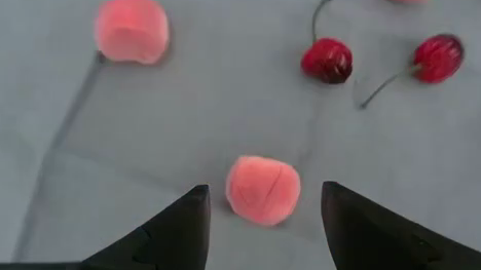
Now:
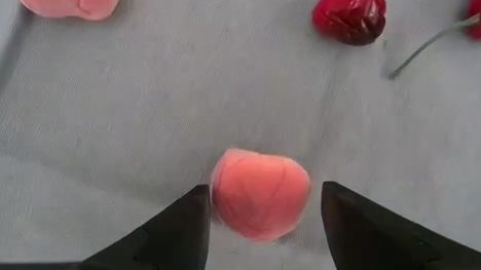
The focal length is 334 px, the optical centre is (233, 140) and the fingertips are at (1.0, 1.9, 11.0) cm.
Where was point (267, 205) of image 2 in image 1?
[268, 197]
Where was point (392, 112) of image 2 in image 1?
[363, 132]
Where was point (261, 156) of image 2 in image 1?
[264, 161]
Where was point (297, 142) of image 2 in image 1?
[291, 151]
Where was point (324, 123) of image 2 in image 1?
[311, 139]
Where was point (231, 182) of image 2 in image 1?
[242, 179]
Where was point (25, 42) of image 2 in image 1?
[98, 77]
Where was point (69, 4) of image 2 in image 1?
[132, 53]
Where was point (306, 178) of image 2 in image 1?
[297, 176]
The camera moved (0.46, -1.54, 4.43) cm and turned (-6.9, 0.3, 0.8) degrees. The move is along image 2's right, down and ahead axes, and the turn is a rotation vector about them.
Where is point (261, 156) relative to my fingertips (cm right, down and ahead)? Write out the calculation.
Match in image 1: (264, 161)
Lens distortion: small
Without the rotation = (264, 161) rotated by (6.9, -0.3, -0.8) degrees = (262, 120)
Parallax in y = 120 - 156 = -36 px
Pixels from centre = 120 - 140 = -20 px
Depth = (focal length * move down - pixels from centre * move ahead) / parallax = (334 * (-1.54) - (-20) * 4.43) / (-36) = (-514.36 - (-88.6)) / (-36) = -425.76 / (-36) = 11.8 cm
Right of the camera = (x - centre x) * depth / focal length = (261 - 233) * 11.8 / 334 = 1.0 cm
Down from the camera = (y - centre y) * depth / focal length = (156 - 140) * 11.8 / 334 = 0.6 cm
From the fingertips = (right, down, depth) - fingertips = (1.0, 0.6, 11.8) - (1.0, 1.9, 11.0) = (0.0, -1.3, 0.8) cm
Between the fingers? maybe
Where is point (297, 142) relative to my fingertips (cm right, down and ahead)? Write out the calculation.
Match in image 1: (291, 151)
Lens distortion: small
Without the rotation = (291, 151) rotated by (6.9, -0.3, -0.8) degrees = (289, 110)
Parallax in y = 110 - 142 = -32 px
Pixels from centre = 110 - 140 = -30 px
Depth = (focal length * move down - pixels from centre * move ahead) / parallax = (334 * (-1.54) - (-30) * 4.43) / (-32) = (-514.36 - (-132.9)) / (-32) = -381.46 / (-32) = 11.9 cm
Right of the camera = (x - centre x) * depth / focal length = (297 - 233) * 11.9 / 334 = 2.3 cm
Down from the camera = (y - centre y) * depth / focal length = (142 - 140) * 11.9 / 334 = 0.1 cm
From the fingertips = (right, down, depth) - fingertips = (2.3, 0.1, 11.9) - (1.0, 1.9, 11.0) = (1.3, -1.8, 0.9) cm
Between the fingers? no
